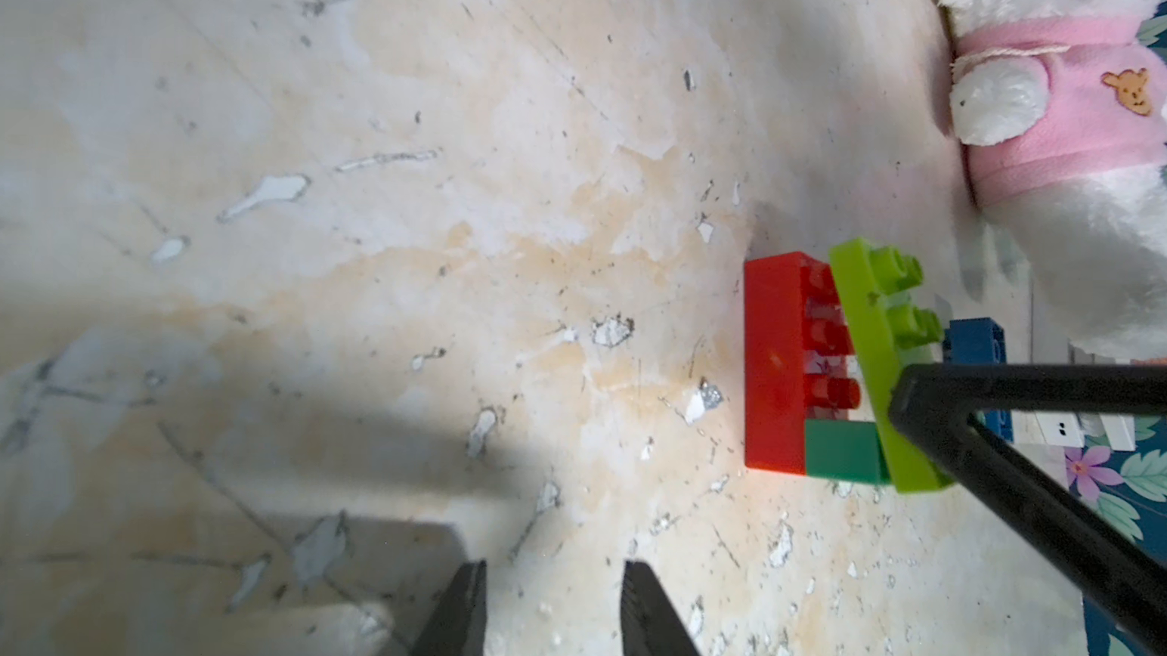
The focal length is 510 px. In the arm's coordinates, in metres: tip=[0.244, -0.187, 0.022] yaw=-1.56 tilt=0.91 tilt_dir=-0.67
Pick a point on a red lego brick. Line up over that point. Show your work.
Red lego brick: at (793, 311)
Where the gripper would land: (560, 587)
Offset right in the picture ≈ 0.088 m
Offset up in the picture ≈ 0.058 m
Picture right, in the arm's axes = (cos(yaw), sin(yaw)) = (cos(-1.56), sin(-1.56)) = (0.011, -1.000)
Picture up, in the arm's axes = (-sin(yaw), cos(yaw)) = (1.000, 0.011)
Move = offset right × picture right + offset up × picture up = 0.088 × (0.011, -1.000) + 0.058 × (1.000, 0.011) = (0.059, -0.087) m
Target = tip + move = (0.244, -0.187) + (0.059, -0.087) = (0.303, -0.274) m
Distance to move = √(0.059² + (-0.087)²) = 0.105 m
Lined up to begin with (within 0.02 m)? 0.105 ≥ 0.02, so no
